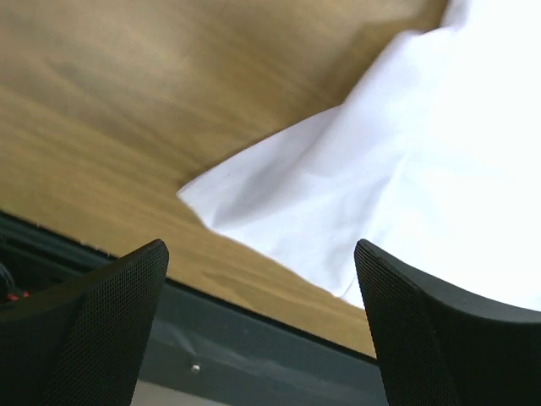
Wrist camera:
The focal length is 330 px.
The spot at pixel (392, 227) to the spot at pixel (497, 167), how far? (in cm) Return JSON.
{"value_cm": 7.4}
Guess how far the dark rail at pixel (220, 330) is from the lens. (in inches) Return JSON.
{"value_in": 11.0}
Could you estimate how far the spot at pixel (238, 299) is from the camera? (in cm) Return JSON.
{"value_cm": 26.0}
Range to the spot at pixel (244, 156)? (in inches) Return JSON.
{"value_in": 7.6}
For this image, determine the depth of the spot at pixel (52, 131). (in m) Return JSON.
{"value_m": 0.182}
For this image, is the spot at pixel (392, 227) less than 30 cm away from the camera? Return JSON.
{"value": true}
